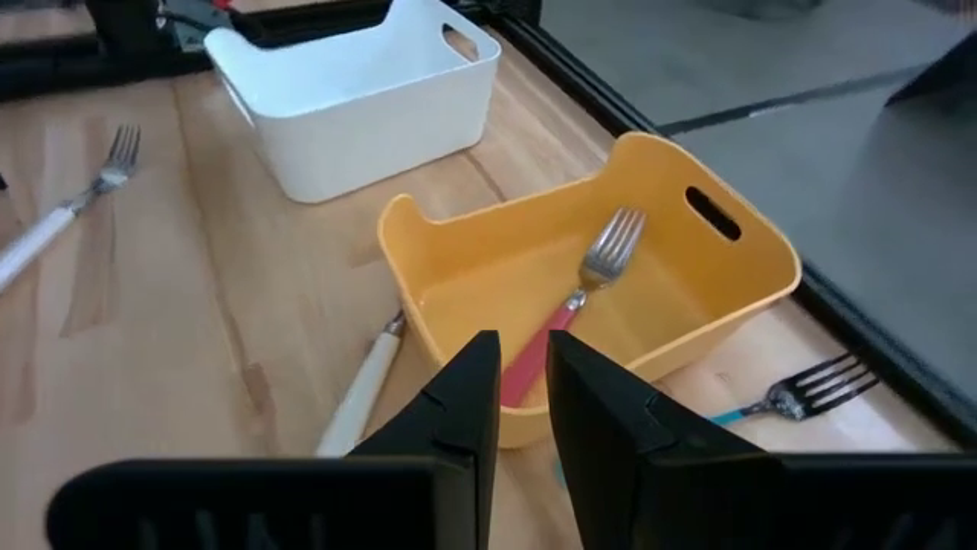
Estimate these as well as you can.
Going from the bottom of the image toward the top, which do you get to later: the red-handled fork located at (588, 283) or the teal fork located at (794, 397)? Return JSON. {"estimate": "the red-handled fork"}
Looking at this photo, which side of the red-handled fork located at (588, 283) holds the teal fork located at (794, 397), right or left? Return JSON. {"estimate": "right"}
